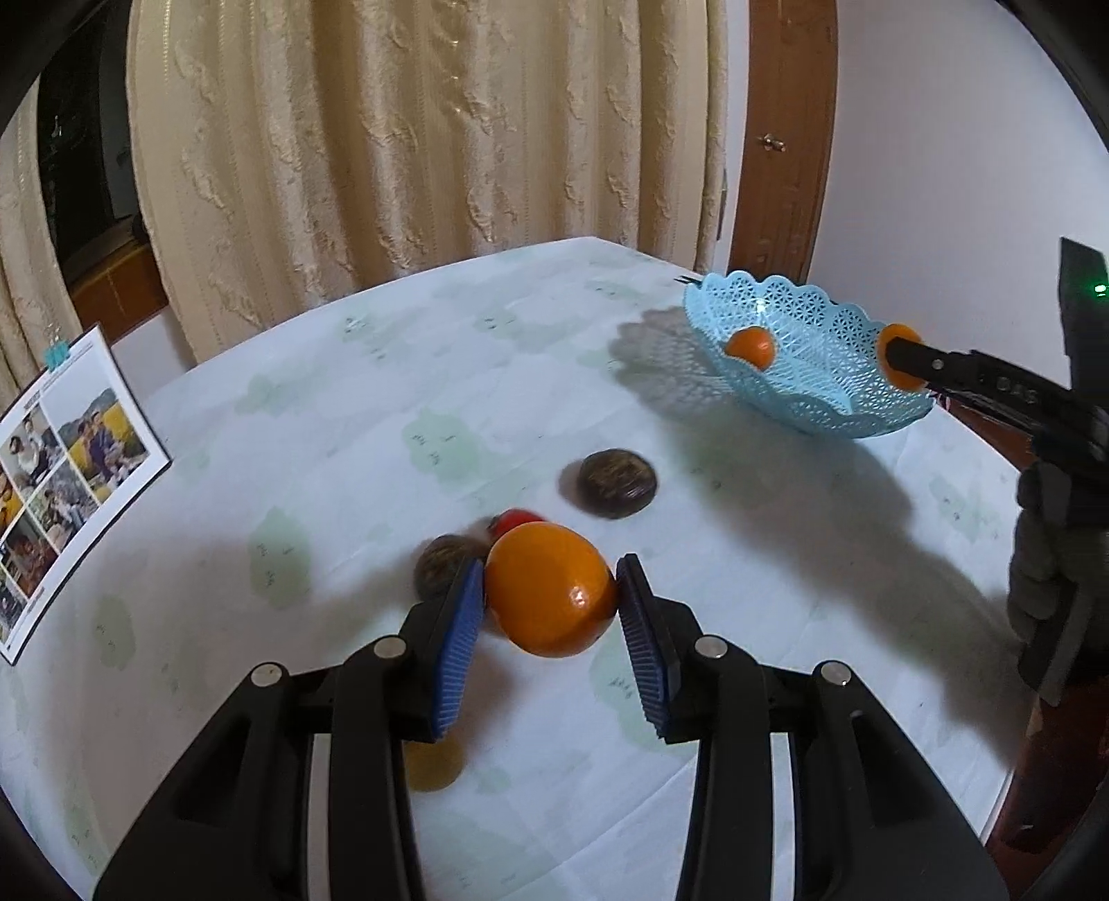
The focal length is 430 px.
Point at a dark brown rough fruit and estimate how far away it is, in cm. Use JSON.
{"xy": [617, 483], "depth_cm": 21.3}
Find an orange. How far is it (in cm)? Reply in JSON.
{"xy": [548, 583], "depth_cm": 11.1}
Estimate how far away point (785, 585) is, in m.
0.187
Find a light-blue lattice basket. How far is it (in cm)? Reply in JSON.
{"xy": [825, 382], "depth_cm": 30.8}
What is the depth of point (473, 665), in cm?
16.6
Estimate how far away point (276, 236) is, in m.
0.432
